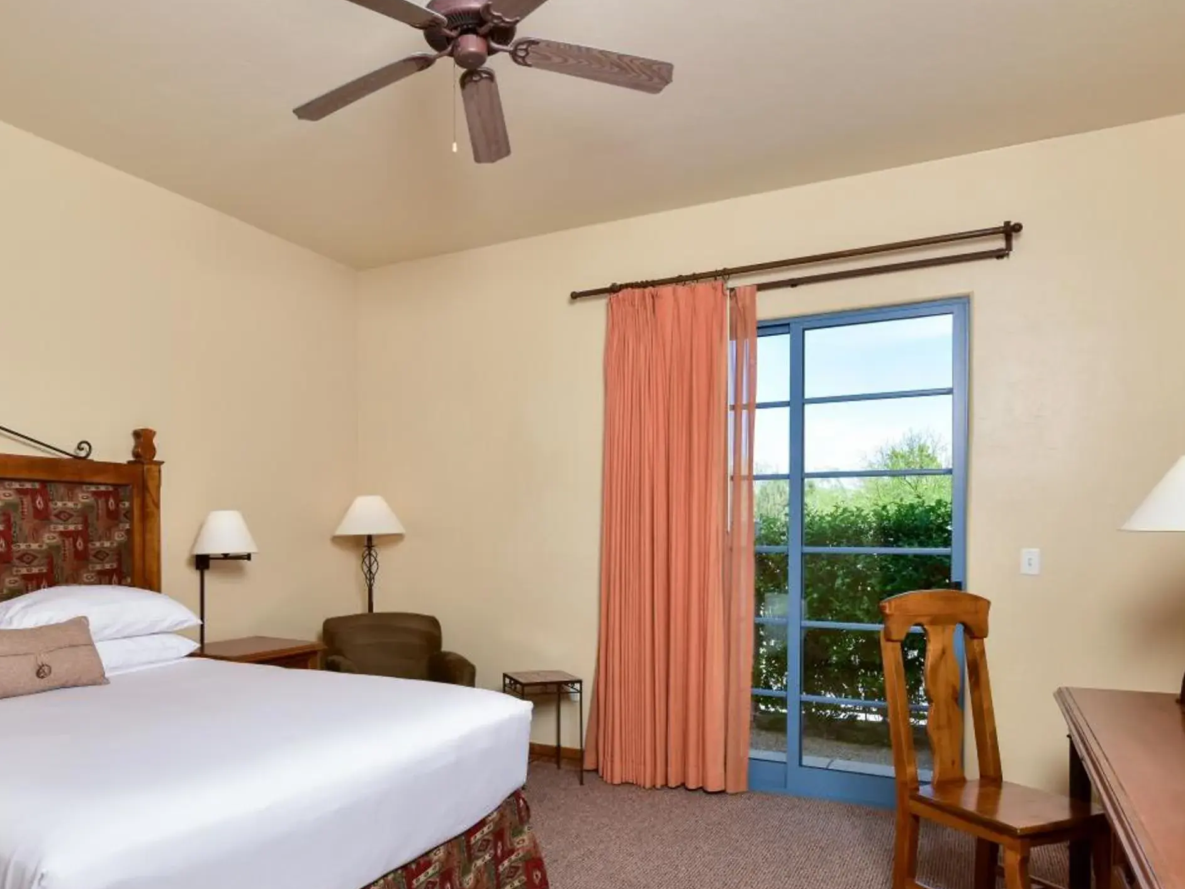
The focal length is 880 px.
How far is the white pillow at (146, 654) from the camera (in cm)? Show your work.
Edges: (100, 659), (196, 645)
Physical size ≈ 37.3 cm
Size in pixels = sqrt((196 - 100)^2 + (659 - 645)^2) = 97 px
Depth = focal length * physical size / size in pixels = 880 * 37.3 / 97 = 338.4 cm
